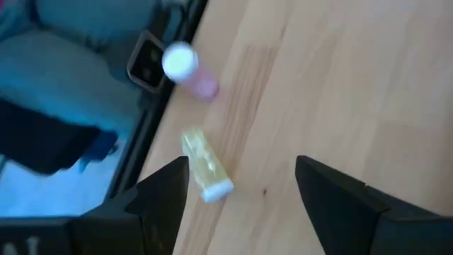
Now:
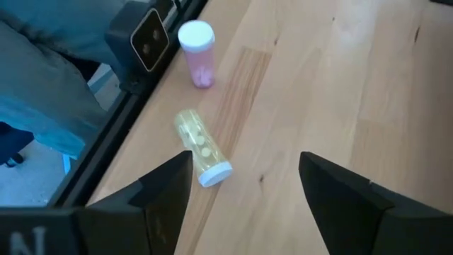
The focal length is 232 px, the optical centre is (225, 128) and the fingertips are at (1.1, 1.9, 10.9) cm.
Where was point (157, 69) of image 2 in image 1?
[165, 87]
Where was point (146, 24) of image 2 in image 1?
[142, 50]
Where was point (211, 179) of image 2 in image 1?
[214, 195]
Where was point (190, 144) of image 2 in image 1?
[197, 157]
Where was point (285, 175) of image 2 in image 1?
[290, 186]
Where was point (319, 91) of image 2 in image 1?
[332, 87]
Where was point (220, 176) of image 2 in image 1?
[222, 192]
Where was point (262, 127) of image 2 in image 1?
[267, 136]
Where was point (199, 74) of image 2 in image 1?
[199, 89]
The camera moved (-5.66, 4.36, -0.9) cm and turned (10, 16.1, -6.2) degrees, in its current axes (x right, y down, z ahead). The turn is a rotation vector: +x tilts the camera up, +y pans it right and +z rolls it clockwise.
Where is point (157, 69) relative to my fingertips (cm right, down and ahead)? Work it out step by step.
In image 1: (165, 87)
Lens distortion: small
With the camera's turn undone = (165, 87) rotated by (-10, -16.1, 6.2) degrees = (93, 115)
Shift in x = 93 - 157 = -64 px
Pixels from centre = 93 - 225 = -132 px
Depth = (focal length × move right - pixels from centre × move ahead) / shift = (232 × (-5.66) - (-132) × (-0.9)) / (-64) = (-1313.12 - 118.8) / (-64) = -1431.92 / (-64) = 22.4 cm
Right of the camera = (x - centre x) × depth / focal length = (157 - 225) × 22.4 / 232 = -6.6 cm
Down from the camera = (y - centre y) × depth / focal length = (69 - 128) × 22.4 / 232 = -5.7 cm
Offset = (right, down, depth) - fingertips = (-6.6, -5.7, 22.4) - (1.1, 1.9, 10.9) = (-7.7, -7.6, 11.5) cm
Between the fingers? no
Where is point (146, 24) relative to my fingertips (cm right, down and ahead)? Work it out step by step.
In image 1: (142, 50)
Lens distortion: small
With the camera's turn undone = (142, 50) rotated by (-10, -16.1, 6.2) degrees = (73, 72)
Shift in x = 73 - 146 = -73 px
Pixels from centre = 73 - 225 = -152 px
Depth = (focal length × move right - pixels from centre × move ahead) / shift = (232 × (-5.66) - (-152) × (-0.9)) / (-73) = (-1313.12 - 136.8) / (-73) = -1449.92 / (-73) = 19.9 cm
Right of the camera = (x - centre x) × depth / focal length = (146 - 225) × 19.9 / 232 = -6.8 cm
Down from the camera = (y - centre y) × depth / focal length = (24 - 128) × 19.9 / 232 = -8.9 cm
Offset = (right, down, depth) - fingertips = (-6.8, -8.9, 19.9) - (1.1, 1.9, 10.9) = (-7.9, -10.8, 9.0) cm
Between the fingers? no
